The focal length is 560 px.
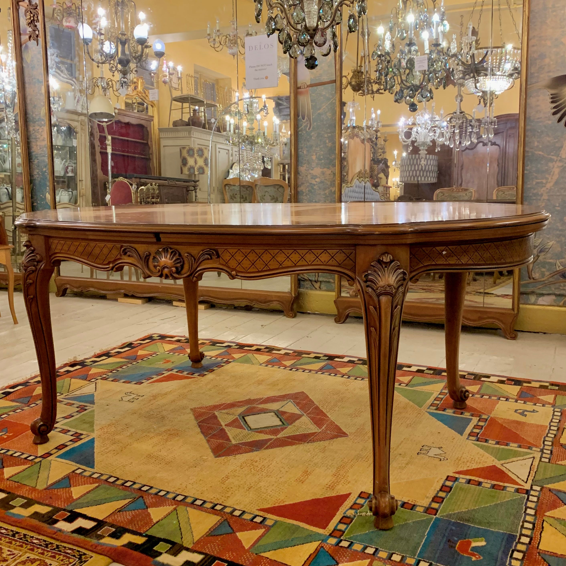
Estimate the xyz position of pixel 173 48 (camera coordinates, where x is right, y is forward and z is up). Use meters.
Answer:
(-0.83, 4.23, 1.77)

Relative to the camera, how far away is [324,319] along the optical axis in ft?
12.8

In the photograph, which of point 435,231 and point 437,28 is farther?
point 437,28

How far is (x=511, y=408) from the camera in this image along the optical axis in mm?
2222

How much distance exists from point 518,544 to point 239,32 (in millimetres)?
3634

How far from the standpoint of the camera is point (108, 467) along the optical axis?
5.85ft

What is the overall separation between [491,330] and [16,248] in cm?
412

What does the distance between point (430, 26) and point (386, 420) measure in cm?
285

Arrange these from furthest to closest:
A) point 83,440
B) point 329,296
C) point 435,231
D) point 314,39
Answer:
point 329,296 → point 314,39 → point 83,440 → point 435,231

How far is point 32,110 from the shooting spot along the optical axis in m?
4.87

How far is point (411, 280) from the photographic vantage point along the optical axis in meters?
1.45

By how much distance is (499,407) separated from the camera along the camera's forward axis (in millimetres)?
2239

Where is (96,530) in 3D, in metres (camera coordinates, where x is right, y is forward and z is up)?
(-0.47, 1.44, -0.63)

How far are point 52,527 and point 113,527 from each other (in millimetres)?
156

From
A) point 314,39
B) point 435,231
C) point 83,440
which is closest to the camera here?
point 435,231

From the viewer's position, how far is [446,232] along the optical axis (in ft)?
4.43

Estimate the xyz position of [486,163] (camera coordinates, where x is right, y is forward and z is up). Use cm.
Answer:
(121, 335, 71)

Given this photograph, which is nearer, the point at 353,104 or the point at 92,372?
the point at 92,372

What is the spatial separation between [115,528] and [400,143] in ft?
9.41

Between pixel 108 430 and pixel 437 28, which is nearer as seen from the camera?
pixel 108 430

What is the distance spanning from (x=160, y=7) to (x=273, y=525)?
13.2 ft

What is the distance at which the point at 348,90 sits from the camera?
12.1 ft

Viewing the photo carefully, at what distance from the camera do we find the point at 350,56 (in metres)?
3.67
